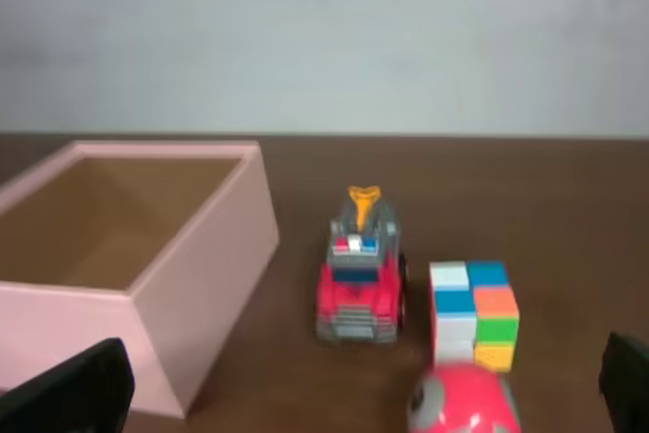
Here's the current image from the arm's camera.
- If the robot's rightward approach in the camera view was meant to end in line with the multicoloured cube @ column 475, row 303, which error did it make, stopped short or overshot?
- stopped short
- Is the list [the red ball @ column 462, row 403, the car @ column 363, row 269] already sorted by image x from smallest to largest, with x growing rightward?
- no
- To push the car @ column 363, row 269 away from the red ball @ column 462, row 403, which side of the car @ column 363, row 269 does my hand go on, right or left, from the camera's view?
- right
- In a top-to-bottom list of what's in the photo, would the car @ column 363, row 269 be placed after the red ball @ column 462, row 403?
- no
